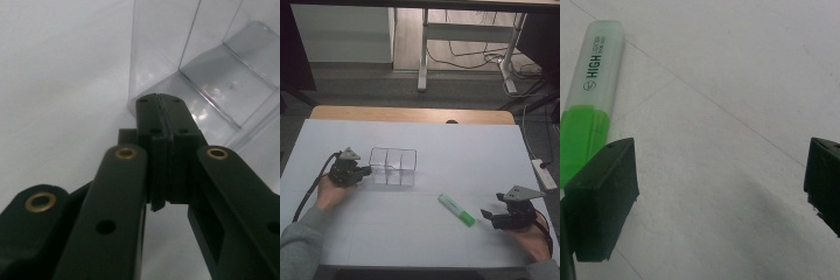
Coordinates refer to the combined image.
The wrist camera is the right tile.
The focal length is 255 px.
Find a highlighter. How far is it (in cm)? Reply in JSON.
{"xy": [588, 99], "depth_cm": 13.8}
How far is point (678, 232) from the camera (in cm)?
11.7
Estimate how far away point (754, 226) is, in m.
0.120
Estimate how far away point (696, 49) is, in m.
0.181
